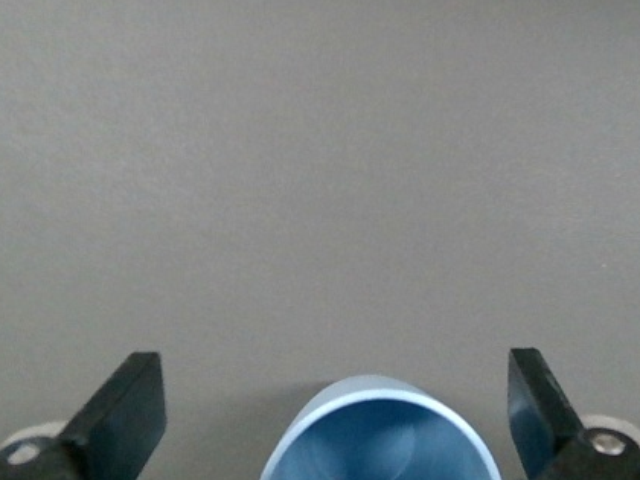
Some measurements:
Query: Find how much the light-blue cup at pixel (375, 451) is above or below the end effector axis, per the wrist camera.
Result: Down by 8.5 centimeters
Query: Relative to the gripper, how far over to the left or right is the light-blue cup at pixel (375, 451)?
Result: Right by 1.0 centimeters
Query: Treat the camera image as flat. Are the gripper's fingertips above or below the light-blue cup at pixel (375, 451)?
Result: Above
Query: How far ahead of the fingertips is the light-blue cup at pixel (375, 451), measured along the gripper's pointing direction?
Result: Around 11.0 centimeters
